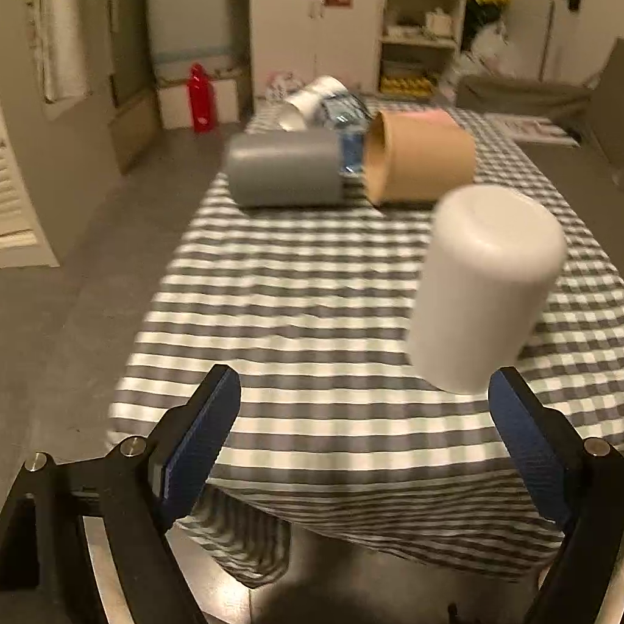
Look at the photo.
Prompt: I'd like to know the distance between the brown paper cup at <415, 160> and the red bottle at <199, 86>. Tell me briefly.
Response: I get 71.9 inches.

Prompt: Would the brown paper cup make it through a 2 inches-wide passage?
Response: No

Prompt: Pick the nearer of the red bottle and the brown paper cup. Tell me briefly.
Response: Looks like the brown paper cup.

